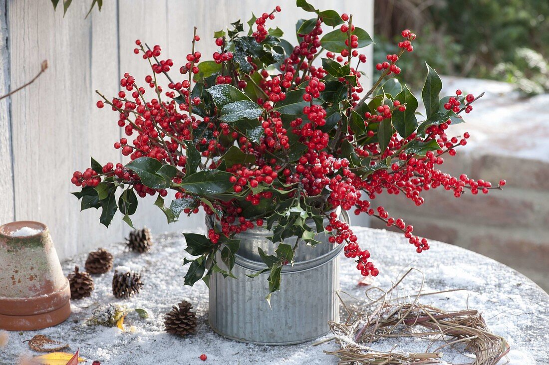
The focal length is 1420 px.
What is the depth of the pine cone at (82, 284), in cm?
214.9
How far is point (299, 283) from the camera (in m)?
1.997
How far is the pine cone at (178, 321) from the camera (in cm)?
202.7
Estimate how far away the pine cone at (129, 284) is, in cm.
215.1
